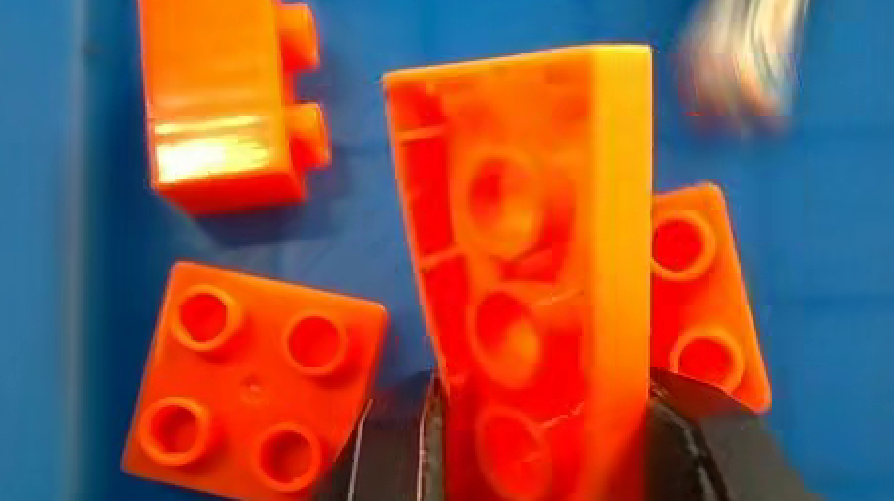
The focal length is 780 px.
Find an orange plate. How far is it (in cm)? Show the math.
Position in the image: (258, 376)
Edges: (229, 496), (280, 284)
Apparent size = √((280 - 229)² + (496 - 284)²) = 218 px
True size ≈ 3.0 cm
Depth = focal length · true size / apparent size = 780 · 3.0 / 218 = 10.7 cm
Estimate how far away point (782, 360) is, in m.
0.118
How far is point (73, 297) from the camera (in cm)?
11.7
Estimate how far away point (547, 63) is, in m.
0.081
